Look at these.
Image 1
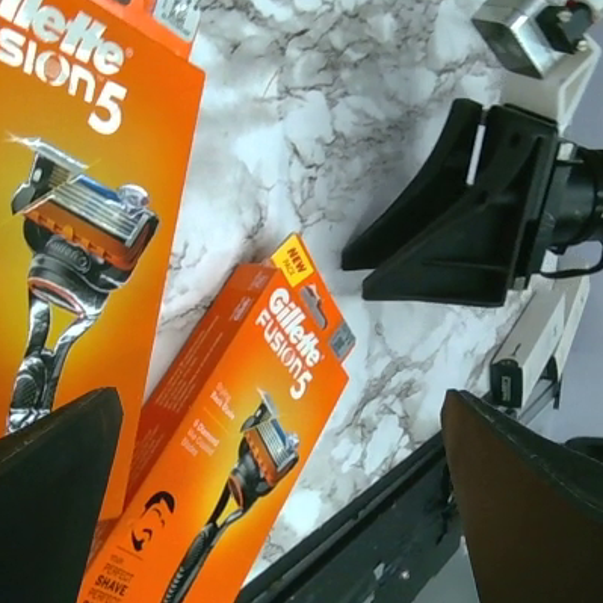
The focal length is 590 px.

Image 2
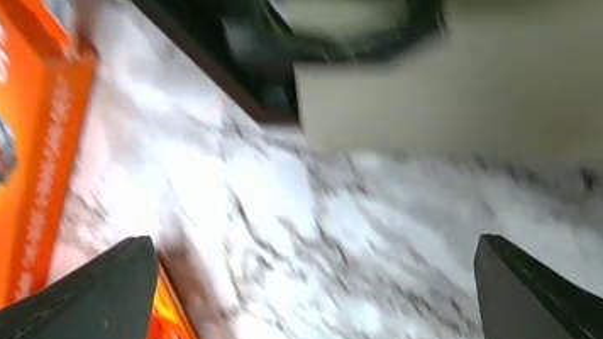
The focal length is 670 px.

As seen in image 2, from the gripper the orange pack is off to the left.
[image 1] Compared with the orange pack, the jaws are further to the right in the image.
